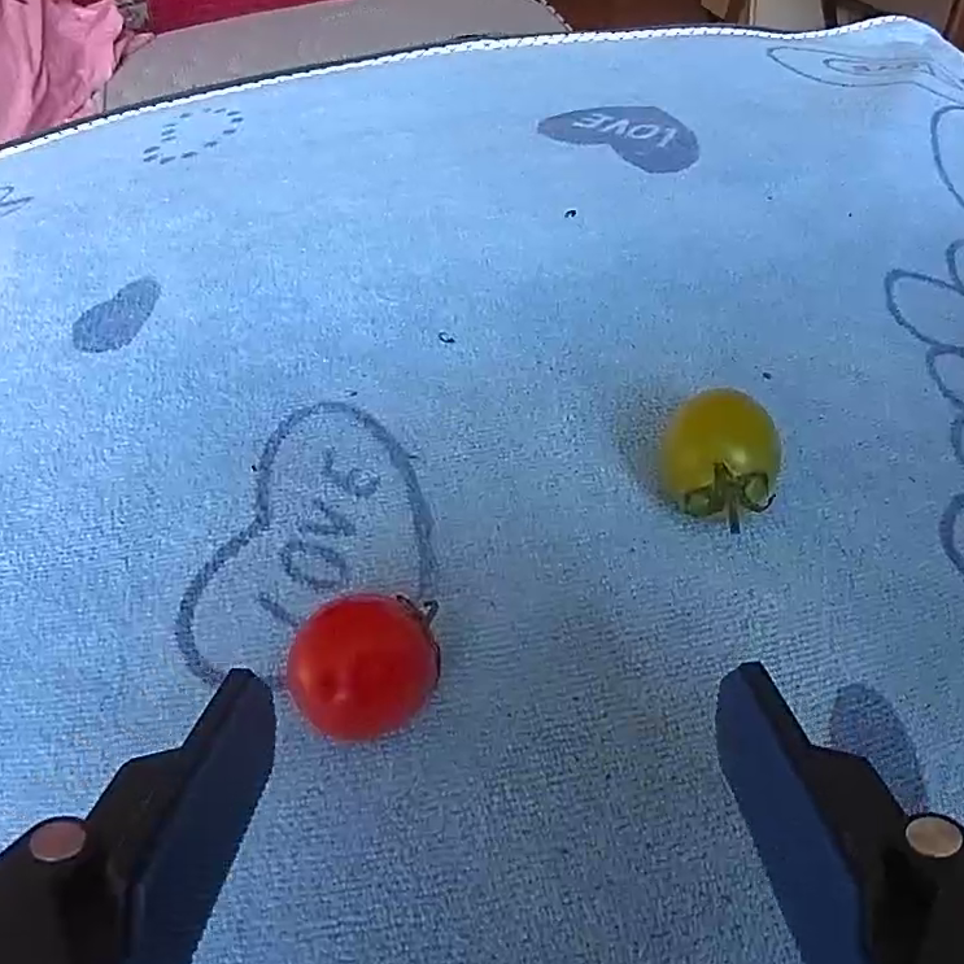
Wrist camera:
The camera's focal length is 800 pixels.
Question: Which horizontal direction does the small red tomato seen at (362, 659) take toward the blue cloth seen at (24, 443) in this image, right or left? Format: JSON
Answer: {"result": "left"}

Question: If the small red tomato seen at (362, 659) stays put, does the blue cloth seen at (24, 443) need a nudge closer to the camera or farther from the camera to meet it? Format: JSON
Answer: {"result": "closer"}

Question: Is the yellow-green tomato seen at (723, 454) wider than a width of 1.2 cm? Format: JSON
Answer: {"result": true}

